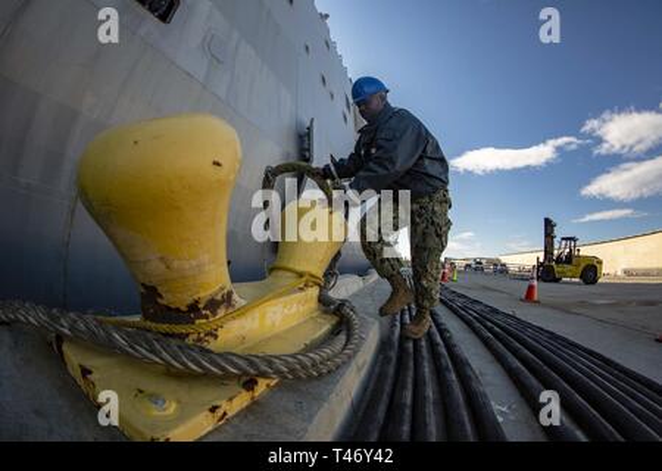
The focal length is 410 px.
I want to know how far the camouflage trousers is from the camera. Tell me briefly.
Answer: About 9.1 ft.
Check whether the distance from the camera to the yellow bollard located at (191, 274) is below 9 ft.
Answer: Yes
Say the depth of the surface at (119, 94). Tell me briefly.
Answer: It's roughly 7.7 ft from the lens.
Could you figure out which of the surface at (178, 262) and the surface at (56, 46) is farther away? Tell me briefly.
Answer: Farther: the surface at (56, 46)
How far back from the lens is the surface at (2, 270)? Tell me briefly.
Answer: Close to 6.3 ft.
Find the real distance, not the image one, between the yellow bollard located at (191, 274) and the surface at (178, 262). Tell me briefly.
Answer: Roughly 0.2 ft in a straight line.
I'd like to know the distance between the camouflage trousers located at (420, 242) and the surface at (56, 46). Tell me briefly.
Answer: Straight line: 7.7 ft.
